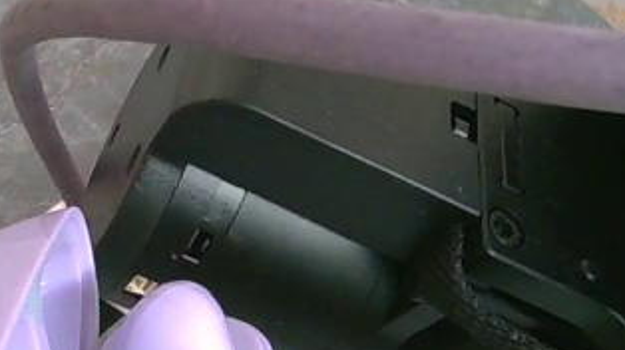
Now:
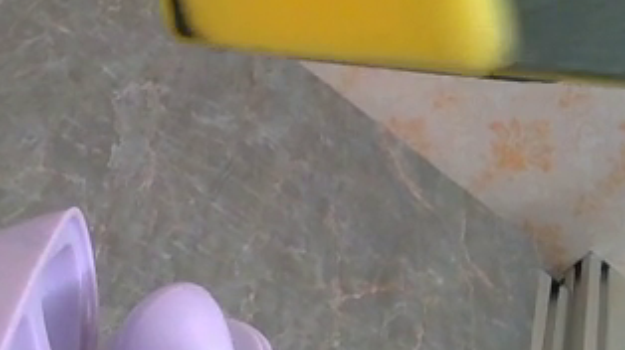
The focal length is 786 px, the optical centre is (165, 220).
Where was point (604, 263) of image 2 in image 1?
out of view
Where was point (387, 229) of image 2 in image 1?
out of view
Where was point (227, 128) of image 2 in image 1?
hidden
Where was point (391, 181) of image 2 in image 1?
out of view
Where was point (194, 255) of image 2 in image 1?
hidden
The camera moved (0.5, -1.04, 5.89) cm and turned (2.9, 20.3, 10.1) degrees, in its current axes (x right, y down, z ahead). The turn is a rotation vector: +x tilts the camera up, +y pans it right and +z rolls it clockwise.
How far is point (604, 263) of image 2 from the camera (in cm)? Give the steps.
In image 1: out of view, so can't triangulate
Depth by eye ≈ 64.2 cm
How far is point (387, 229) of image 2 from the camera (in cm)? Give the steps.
In image 1: out of view, so can't triangulate
Depth by eye ≈ 52.8 cm
